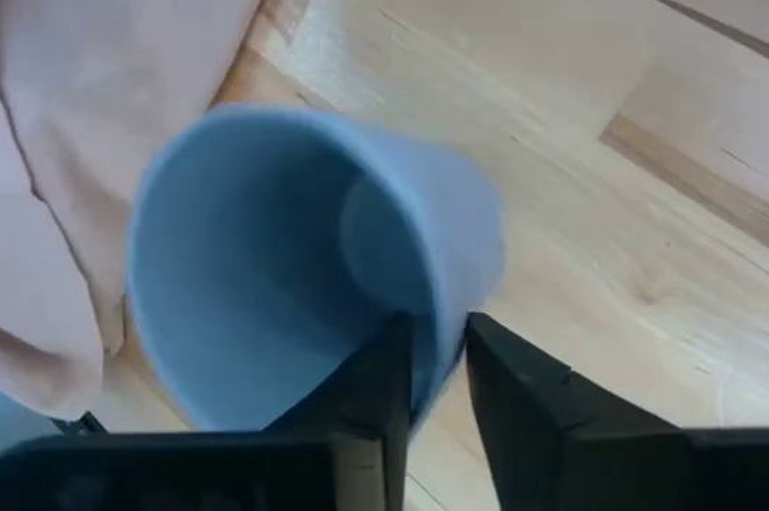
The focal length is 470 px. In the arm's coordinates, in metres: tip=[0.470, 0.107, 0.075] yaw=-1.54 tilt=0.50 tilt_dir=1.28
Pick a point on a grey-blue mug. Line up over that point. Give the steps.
Grey-blue mug: pixel (293, 254)
Spot straight below the gripper: (528, 268)
Offset right in the picture: about -0.068 m
Offset up in the picture: about 0.007 m
Picture right, in the arm's axes = (cos(yaw), sin(yaw)) = (cos(-1.54), sin(-1.54)) = (0.031, -1.000)
Picture up, in the arm's axes = (-sin(yaw), cos(yaw)) = (1.000, 0.031)
Move = offset right * picture right + offset up * picture up = -0.068 * (0.031, -1.000) + 0.007 * (1.000, 0.031) = (0.005, 0.068) m
New position = tip + move = (0.470, 0.107) + (0.005, 0.068) = (0.475, 0.175) m
Length of the move = sqrt(0.005^2 + 0.068^2) = 0.068 m
Lined up before moving (within 0.02 m)? 0.068 >= 0.02, so no
